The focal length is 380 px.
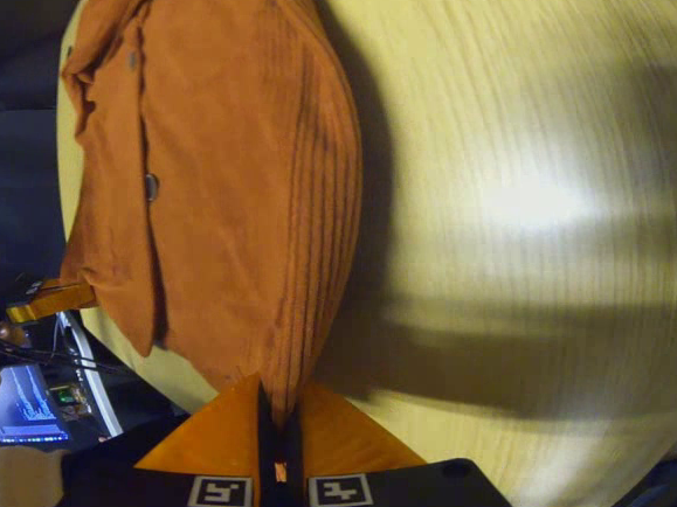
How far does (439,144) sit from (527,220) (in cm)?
4.0

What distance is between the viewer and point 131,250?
0.282 meters

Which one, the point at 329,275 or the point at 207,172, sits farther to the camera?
the point at 207,172

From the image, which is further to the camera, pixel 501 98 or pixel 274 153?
pixel 274 153

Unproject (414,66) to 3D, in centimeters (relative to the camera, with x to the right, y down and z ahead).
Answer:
(2.9, -7.2, 11.4)

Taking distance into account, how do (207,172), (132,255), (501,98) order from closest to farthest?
(501,98), (207,172), (132,255)

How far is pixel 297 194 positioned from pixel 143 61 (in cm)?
23.4

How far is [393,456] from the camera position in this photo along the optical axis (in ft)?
0.283

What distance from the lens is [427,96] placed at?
0.114 m

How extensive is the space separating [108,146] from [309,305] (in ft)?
1.048

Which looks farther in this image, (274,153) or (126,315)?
(126,315)

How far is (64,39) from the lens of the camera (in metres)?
0.563

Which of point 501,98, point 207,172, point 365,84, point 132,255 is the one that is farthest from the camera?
point 132,255

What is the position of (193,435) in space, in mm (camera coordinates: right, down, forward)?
(-39, 62, 92)

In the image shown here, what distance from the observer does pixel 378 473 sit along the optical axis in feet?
0.240

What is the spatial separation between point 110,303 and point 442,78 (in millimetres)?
379

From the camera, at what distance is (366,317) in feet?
0.492

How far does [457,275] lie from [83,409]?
4.757 ft

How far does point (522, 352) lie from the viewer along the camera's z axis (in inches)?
4.38

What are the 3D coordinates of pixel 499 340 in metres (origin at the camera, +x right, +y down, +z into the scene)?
(0.055, 0.034, 0.116)

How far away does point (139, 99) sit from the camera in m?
0.237

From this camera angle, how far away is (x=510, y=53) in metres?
0.092

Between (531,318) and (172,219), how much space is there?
216 mm
